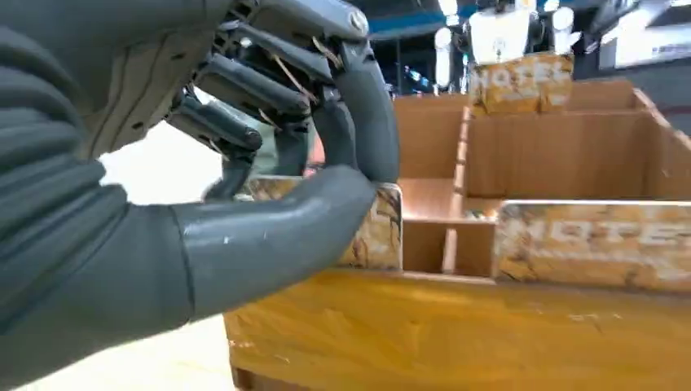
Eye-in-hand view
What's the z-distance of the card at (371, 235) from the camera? Approx. 4.8 inches
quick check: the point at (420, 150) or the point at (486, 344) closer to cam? The point at (486, 344)
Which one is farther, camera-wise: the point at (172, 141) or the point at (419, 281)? The point at (172, 141)
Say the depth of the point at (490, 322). Approx. 4.6 inches
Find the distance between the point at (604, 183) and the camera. Approx. 8.0 inches
